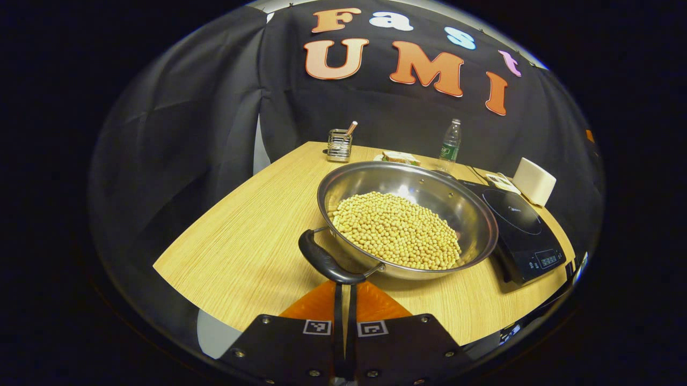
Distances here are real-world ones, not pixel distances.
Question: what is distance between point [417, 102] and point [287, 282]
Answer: 83.9 centimeters.

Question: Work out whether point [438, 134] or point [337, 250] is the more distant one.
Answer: Point [438, 134].

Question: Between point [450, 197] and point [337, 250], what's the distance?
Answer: 23.9 centimeters.

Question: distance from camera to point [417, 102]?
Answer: 61.0 centimeters.

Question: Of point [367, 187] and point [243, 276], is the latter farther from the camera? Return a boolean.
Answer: False

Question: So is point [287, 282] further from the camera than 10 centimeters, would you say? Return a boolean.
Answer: True

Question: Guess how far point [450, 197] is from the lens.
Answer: 28.9 centimeters.

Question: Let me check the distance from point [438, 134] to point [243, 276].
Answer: 88.5 centimeters.

